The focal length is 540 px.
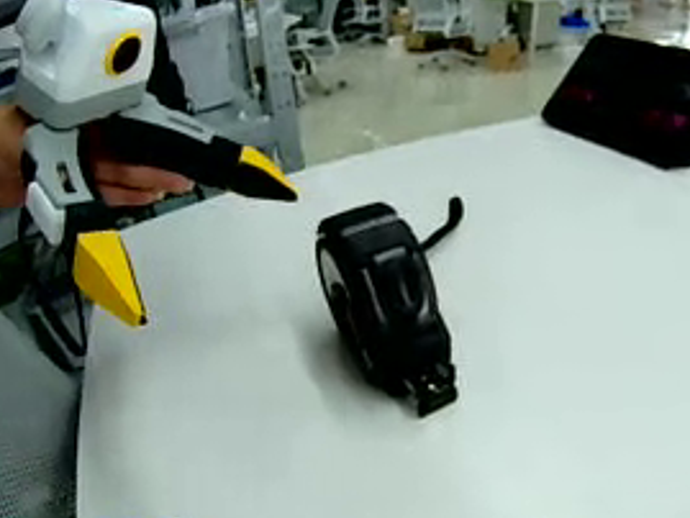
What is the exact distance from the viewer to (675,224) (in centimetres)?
36.7

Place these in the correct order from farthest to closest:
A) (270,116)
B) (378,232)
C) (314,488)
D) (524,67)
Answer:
(524,67) → (270,116) → (378,232) → (314,488)

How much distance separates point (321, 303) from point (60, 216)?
18.6cm

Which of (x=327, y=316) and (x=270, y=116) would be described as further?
(x=270, y=116)

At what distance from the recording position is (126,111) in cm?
31.1

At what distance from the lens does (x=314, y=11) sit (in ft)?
17.722

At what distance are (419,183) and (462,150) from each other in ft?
0.312

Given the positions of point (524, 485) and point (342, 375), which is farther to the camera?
point (342, 375)

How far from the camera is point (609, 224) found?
38.6cm

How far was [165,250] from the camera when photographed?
1.620 feet

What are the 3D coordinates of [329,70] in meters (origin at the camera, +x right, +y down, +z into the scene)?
(-0.185, -1.619, 4.528)

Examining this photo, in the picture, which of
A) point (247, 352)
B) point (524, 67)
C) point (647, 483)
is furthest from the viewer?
point (524, 67)

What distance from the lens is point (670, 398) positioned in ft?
0.752

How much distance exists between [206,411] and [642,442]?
0.755ft

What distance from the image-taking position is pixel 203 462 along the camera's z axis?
10.29 inches

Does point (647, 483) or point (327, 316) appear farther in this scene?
point (327, 316)

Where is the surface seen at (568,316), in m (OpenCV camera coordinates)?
(0.132, 0.035, 0.302)

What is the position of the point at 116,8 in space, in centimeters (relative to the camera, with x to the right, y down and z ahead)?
(-13.2, -13.2, 25.6)

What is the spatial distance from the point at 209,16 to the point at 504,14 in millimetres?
3487

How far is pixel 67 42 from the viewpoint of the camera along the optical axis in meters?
0.246

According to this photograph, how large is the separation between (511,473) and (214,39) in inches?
49.65

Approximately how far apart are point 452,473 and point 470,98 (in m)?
3.253

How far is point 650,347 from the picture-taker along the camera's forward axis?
0.866 feet
